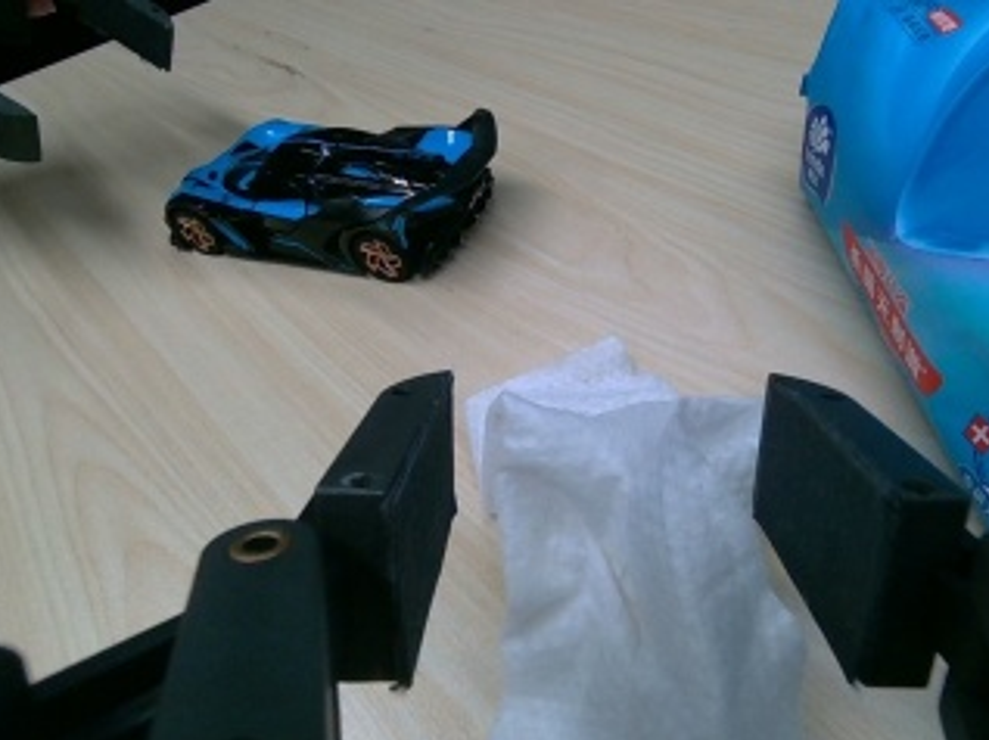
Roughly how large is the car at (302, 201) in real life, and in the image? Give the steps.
Actual size ~ 13.0 cm
Endpoints: (165, 208), (488, 193)
Size in pixels = sqrt((488 - 165)**2 + (208 - 193)**2) = 323 px
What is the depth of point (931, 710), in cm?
13.2
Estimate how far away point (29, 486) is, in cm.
20.7
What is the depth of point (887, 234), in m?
0.166
